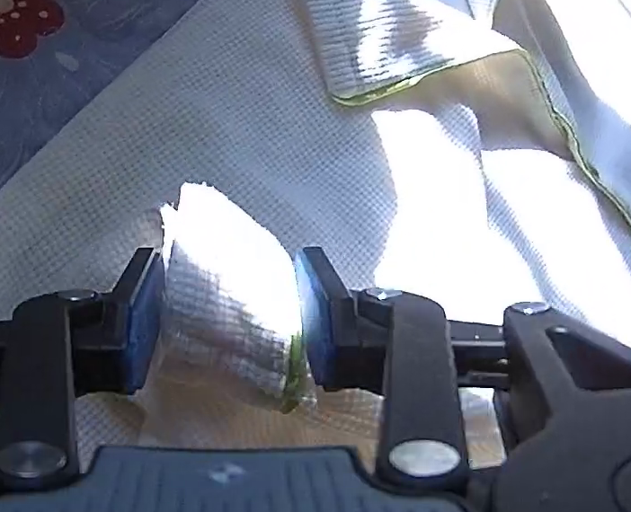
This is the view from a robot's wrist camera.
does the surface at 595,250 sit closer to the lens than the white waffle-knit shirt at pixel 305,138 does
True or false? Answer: False
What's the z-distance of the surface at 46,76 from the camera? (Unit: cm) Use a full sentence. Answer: The surface at 46,76 appears at a camera distance of 20.9 cm.
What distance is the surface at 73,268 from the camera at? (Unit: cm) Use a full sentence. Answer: The depth of the surface at 73,268 is 19.4 cm.
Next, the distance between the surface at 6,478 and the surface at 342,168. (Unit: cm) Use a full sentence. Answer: The actual distance between the surface at 6,478 and the surface at 342,168 is close to 21.2 cm.
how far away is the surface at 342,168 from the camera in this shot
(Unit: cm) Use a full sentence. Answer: From where the picture was taken, the surface at 342,168 is about 26.2 cm away.
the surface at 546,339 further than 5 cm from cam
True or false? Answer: True
